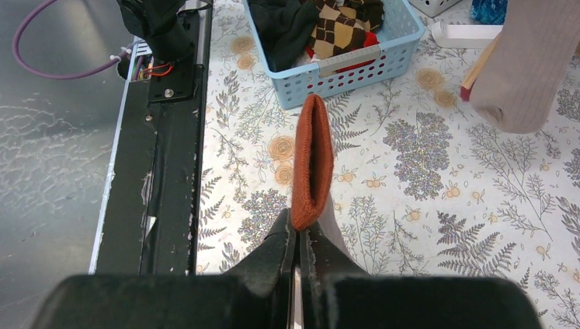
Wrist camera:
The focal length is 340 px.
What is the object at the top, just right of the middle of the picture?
It is a light blue plastic basket with fabric items in it.
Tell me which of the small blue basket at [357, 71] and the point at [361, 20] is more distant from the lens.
The point at [361, 20]
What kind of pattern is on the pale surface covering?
Ferns, flowers and leafy sprigs
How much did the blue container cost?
Can't tell from the photo
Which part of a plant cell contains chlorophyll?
Chlorophyll is found in the chloroplasts.
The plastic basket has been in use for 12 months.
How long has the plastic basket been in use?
It has been in use for 12 months.
